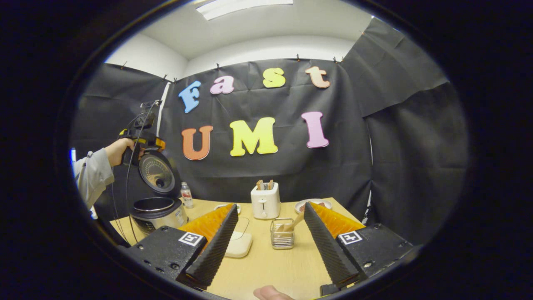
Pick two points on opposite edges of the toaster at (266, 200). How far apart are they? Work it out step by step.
True size ≈ 13.7 cm
Opposite edges: (251, 202), (280, 200)
Size in the image = √((280 − 251)² + (202 − 200)²) = 29 px
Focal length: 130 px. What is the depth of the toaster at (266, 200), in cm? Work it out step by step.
Depth = focal length × true size ÷ size in the image = 130 × 13.7 ÷ 29 = 61.4 cm
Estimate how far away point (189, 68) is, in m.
1.185
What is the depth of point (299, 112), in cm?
96.7
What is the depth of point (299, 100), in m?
0.971
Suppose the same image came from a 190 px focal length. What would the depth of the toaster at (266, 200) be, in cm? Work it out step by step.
Depth = focal length × true size ÷ size in the image = 190 × 13.7 ÷ 29 = 89.8 cm
